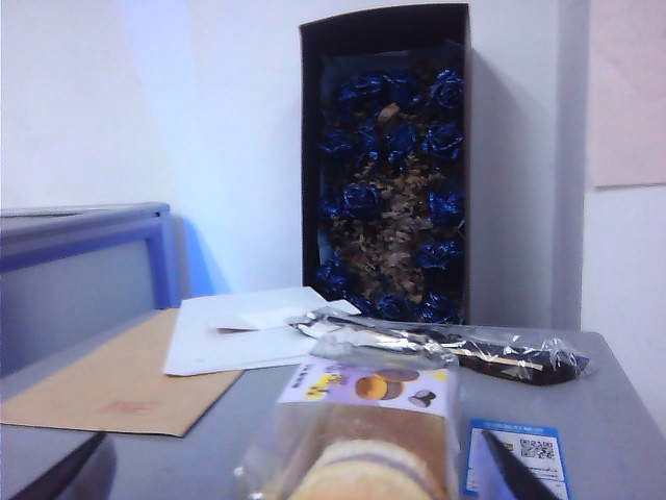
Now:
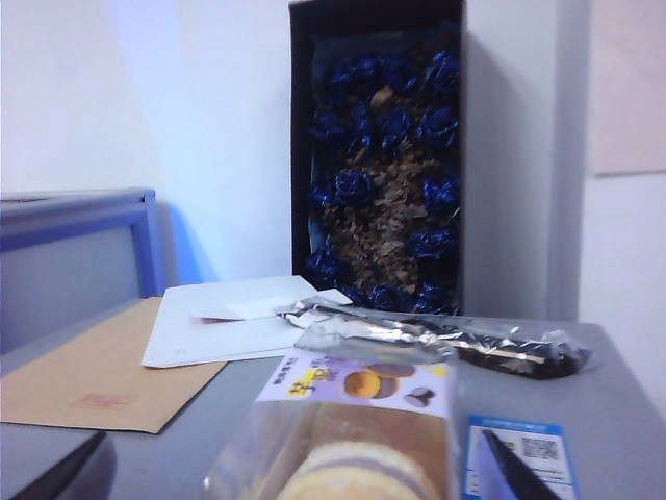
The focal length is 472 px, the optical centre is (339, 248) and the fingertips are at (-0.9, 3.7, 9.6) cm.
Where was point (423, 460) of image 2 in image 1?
[425, 456]
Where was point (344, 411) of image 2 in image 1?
[356, 412]
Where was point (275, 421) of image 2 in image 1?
[293, 421]
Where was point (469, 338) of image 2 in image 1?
[472, 346]
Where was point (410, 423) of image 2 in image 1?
[414, 422]
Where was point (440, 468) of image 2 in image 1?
[441, 463]
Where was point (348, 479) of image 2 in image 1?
[359, 472]
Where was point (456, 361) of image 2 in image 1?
[457, 368]
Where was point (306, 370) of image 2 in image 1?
[321, 375]
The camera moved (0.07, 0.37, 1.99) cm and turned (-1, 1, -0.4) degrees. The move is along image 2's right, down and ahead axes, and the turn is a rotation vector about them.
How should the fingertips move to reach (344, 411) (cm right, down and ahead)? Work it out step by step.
Same point in image 1: (356, 412)
Lens distortion: small
Without the rotation = (356, 412) rotated by (1, -1, 0.4) degrees = (347, 403)
Parallax in y = 403 - 411 = -8 px, too small to triangulate
Depth by eye ≈ 14.3 cm
Right of the camera = (x - centre x) · depth / focal length = (344 - 339) · 14.3 / 472 = 0.2 cm
Down from the camera = (y - centre y) · depth / focal length = (411 - 248) · 14.3 / 472 = 4.9 cm
Offset = (right, down, depth) - fingertips = (0.2, 4.9, 14.3) - (-0.9, 3.7, 9.6) = (1.1, 1.2, 4.7) cm
Would the fingertips close on that exact spot? no
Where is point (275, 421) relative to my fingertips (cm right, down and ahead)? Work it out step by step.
Same point in image 1: (293, 421)
Lens distortion: small
Without the rotation = (293, 421) rotated by (1, -1, 0.4) degrees = (284, 412)
Parallax in x = 284 - 275 = 9 px, too small to triangulate
Depth by eye ≈ 15.0 cm
Right of the camera = (x - centre x) · depth / focal length = (275 - 339) · 15.0 / 472 = -2.0 cm
Down from the camera = (y - centre y) · depth / focal length = (421 - 248) · 15.0 / 472 = 5.5 cm
Offset = (right, down, depth) - fingertips = (-2.0, 5.5, 15.0) - (-0.9, 3.7, 9.6) = (-1.1, 1.8, 5.4) cm
Would the fingertips close on that exact spot? no
